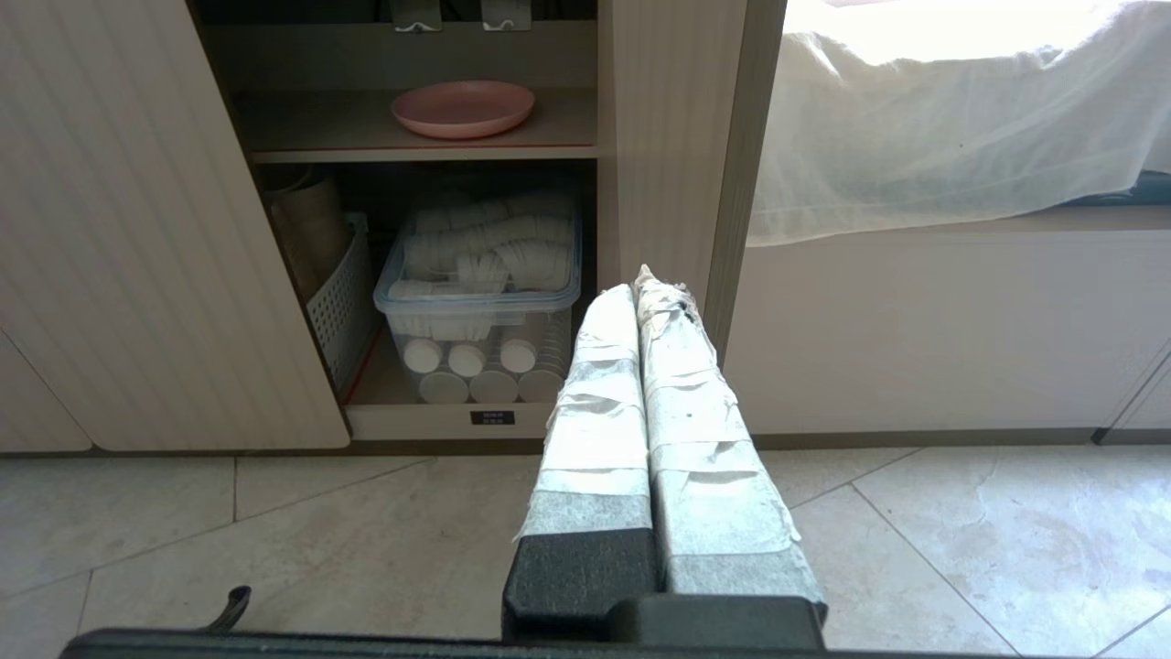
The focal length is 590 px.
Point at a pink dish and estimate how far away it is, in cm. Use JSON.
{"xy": [473, 117], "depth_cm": 83.9}
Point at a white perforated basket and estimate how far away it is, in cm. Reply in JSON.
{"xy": [343, 314], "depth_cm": 99.2}
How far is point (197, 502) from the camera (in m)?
0.931
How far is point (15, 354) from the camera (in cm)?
80.8
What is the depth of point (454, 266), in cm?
93.0
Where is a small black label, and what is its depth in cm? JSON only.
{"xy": [501, 417], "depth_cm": 94.4}
